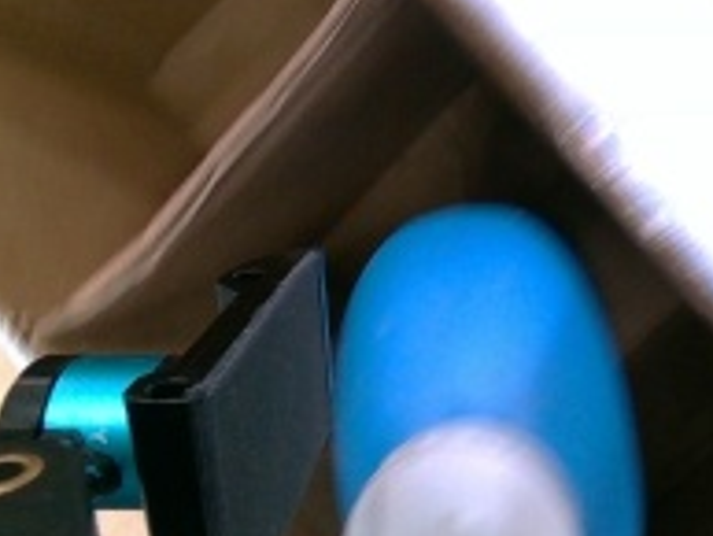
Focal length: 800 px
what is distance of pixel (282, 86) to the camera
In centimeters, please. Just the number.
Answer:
14.1
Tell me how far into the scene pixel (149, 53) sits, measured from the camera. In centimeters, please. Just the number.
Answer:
30.9
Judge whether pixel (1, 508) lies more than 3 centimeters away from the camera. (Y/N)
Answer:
Y
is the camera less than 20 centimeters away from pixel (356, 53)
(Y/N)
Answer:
Y
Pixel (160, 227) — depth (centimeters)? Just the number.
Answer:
14.7
